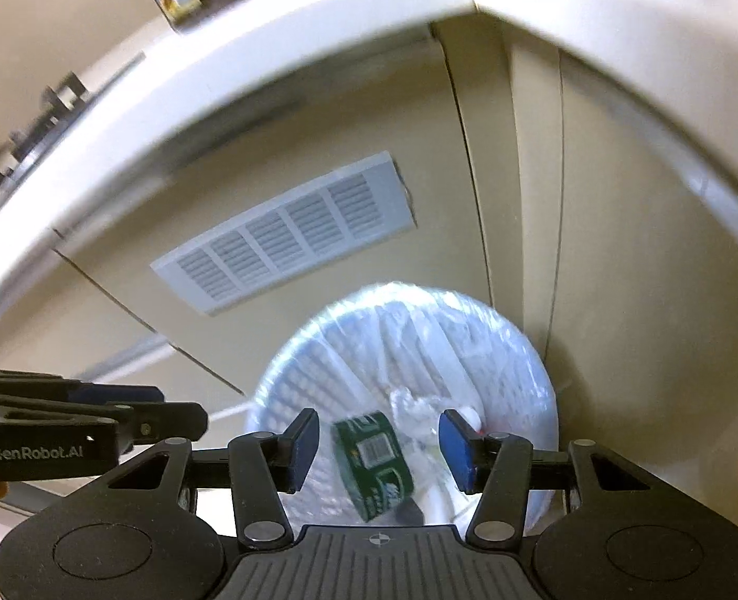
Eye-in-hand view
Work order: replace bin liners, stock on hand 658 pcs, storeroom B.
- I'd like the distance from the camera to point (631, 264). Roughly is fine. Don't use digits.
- one hundred eighty-one millimetres
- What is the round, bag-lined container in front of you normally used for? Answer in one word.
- Trash
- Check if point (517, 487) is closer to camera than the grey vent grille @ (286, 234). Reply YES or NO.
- YES
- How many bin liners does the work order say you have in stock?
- 658 pcs
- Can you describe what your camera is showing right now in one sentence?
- A black gripper is in front of a round bin lined with a translucent bag and holding a green package and other items, below a pale counter and beside beige panels, one with a slatted vent.
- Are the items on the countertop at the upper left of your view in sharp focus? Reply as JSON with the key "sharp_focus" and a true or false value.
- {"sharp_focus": false}
